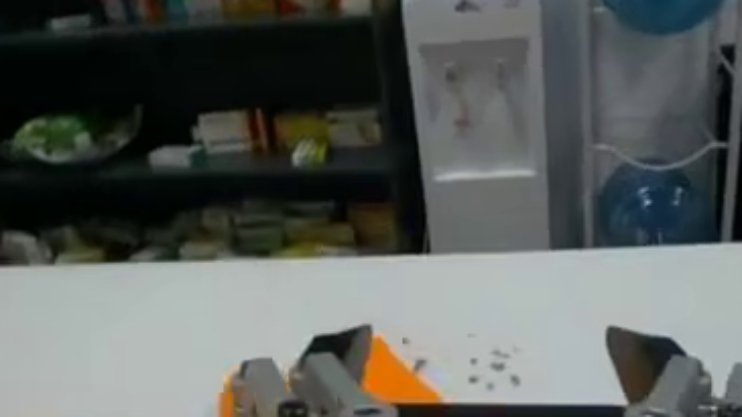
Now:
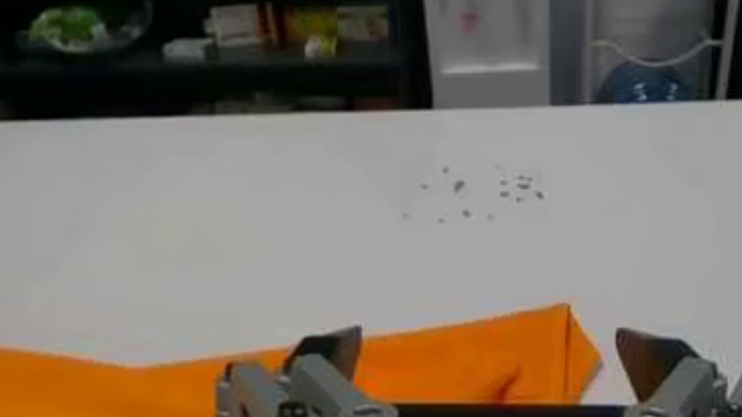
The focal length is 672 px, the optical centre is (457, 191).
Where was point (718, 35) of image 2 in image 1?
[723, 136]
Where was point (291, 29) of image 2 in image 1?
[281, 134]
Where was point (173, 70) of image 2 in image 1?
[159, 178]
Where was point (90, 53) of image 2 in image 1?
[73, 163]
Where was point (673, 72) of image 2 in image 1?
[679, 175]
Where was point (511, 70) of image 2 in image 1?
[507, 176]
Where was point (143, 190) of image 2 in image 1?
[39, 368]
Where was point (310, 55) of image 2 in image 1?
[297, 163]
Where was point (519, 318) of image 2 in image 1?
out of view
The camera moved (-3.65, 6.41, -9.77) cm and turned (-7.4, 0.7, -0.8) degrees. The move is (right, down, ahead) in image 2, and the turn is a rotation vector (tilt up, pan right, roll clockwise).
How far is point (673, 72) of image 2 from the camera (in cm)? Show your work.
Match in image 1: (679, 175)
Lens distortion: small
Without the rotation = (679, 175) rotated by (7.4, -0.7, 0.8) degrees = (673, 91)
Shift in y = 91 - 72 = 19 px
Pixels from centre = 91 - 191 = -100 px
Depth = (focal length * move down - pixels from centre * move ahead) / shift = (672 * 6.41 - (-100) * (-9.77)) / 19 = (4307.52 - 977) / 19 = 3330.52 / 19 = 175.3 cm
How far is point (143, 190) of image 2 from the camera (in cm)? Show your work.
Match in image 1: (39, 368)
Lens distortion: small
Without the rotation = (39, 368) rotated by (7.4, -0.7, 0.8) degrees = (36, 273)
Shift in x = 36 - 143 = -107 px
Pixels from centre = 36 - 457 = -421 px
Depth = (focal length * move right - pixels from centre * move ahead) / shift = (672 * (-3.65) - (-421) * (-9.77)) / (-107) = (-2452.8 - 4113.17) / (-107) = -6565.97 / (-107) = 61.4 cm
